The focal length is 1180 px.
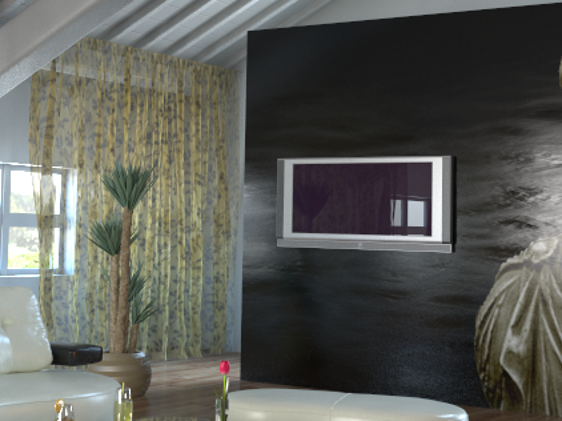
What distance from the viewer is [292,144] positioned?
340 inches

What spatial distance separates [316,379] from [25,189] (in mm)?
3099

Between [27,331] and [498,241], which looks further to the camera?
[498,241]

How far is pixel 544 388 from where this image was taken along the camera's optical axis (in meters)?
7.67

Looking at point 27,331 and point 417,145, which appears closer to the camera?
point 27,331

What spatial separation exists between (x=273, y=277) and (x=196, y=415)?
1.80m

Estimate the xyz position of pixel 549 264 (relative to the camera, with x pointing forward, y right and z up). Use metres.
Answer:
(7.67, 1.68, -0.33)

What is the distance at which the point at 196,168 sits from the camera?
23098 millimetres

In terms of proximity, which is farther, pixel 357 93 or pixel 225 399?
pixel 357 93

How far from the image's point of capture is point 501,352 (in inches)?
308

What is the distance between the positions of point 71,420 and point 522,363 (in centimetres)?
425

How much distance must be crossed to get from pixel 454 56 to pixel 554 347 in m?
1.99

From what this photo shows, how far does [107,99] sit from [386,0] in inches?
255

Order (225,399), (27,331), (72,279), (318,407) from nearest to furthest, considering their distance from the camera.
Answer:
(225,399) → (318,407) → (27,331) → (72,279)

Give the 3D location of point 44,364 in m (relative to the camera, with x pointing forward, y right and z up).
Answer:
(5.72, -1.15, -0.75)

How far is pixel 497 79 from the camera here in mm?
7866

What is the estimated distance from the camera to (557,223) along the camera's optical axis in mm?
7646

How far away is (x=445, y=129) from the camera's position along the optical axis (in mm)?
8040

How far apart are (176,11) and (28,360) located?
14.8 ft

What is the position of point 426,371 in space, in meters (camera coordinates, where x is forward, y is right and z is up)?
(8.08, 0.96, -1.06)

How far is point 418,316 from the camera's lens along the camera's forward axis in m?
8.11

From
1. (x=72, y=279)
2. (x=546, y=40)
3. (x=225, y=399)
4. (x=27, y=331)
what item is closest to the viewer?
(x=225, y=399)

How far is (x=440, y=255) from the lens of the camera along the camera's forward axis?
804 centimetres
